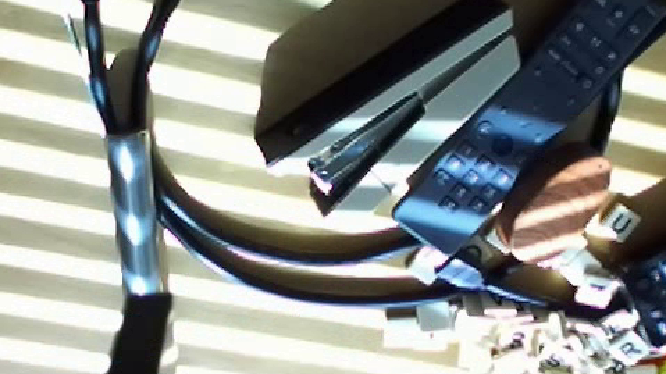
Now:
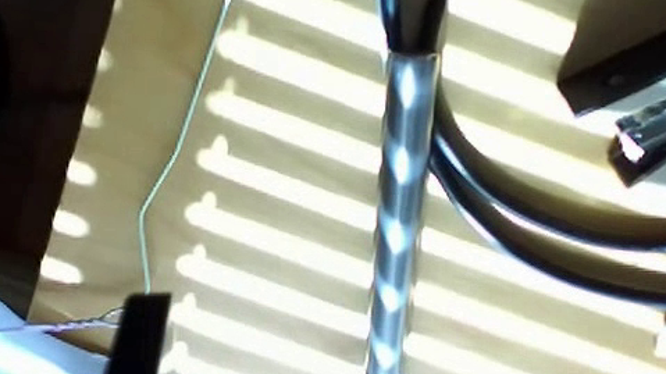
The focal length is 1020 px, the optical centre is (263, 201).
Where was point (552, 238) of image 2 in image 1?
[278, 265]
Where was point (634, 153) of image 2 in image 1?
[325, 187]
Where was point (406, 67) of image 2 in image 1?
[121, 145]
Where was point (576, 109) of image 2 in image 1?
[268, 159]
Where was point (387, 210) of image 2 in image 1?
[128, 268]
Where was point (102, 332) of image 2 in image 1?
out of view
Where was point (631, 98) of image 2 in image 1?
[310, 144]
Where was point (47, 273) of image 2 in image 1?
out of view
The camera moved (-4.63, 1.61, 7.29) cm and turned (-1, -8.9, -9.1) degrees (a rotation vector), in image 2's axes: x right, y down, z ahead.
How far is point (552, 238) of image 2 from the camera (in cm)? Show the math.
In image 1: (278, 265)
Lens distortion: small
With the camera's turn undone = (278, 265) rotated by (1, 8.9, 9.1) degrees = (428, 262)
Shift in x = 428 - 552 = -124 px
Pixels from centre = 428 - 263 = 165 px
Depth = (focal length · move right - pixels from centre · move ahead) / shift = (1020 · (-4.63) - 165 · 7.29) / (-124) = (-4722.6 - 1202.85) / (-124) = -5925.45 / (-124) = 47.8 cm
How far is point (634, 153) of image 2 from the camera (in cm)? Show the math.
In image 1: (325, 187)
Lens distortion: small
With the camera's turn undone = (325, 187) rotated by (1, 8.9, 9.1) degrees = (489, 192)
Shift in x = 489 - 634 = -145 px
Pixels from centre = 489 - 263 = 226 px
Depth = (focal length · move right - pixels from centre · move ahead) / shift = (1020 · (-4.63) - 226 · 7.29) / (-145) = (-4722.6 - 1647.54) / (-145) = -6370.14 / (-145) = 43.9 cm
